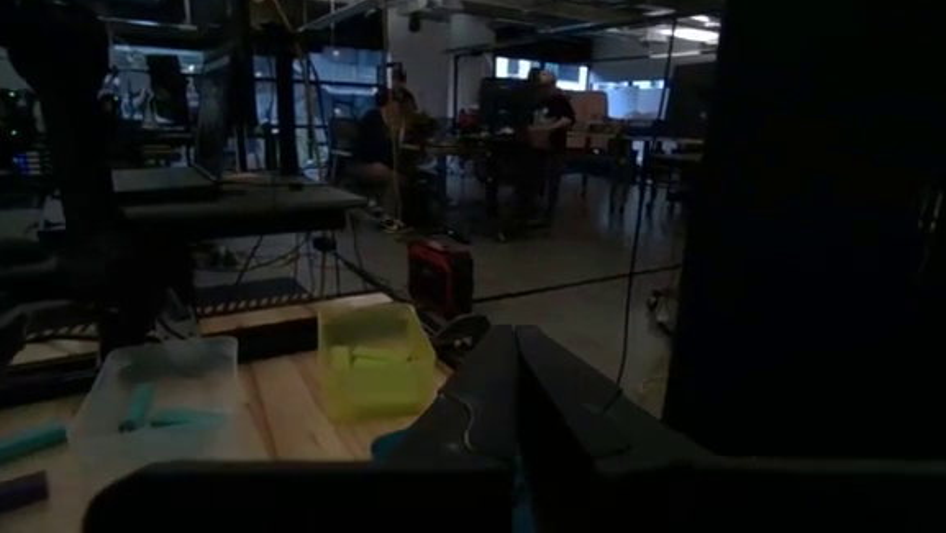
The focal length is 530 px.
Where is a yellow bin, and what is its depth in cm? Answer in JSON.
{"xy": [377, 351], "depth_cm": 70.5}
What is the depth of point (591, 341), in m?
2.818
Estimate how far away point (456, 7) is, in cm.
528.2
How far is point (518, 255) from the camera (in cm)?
437.1
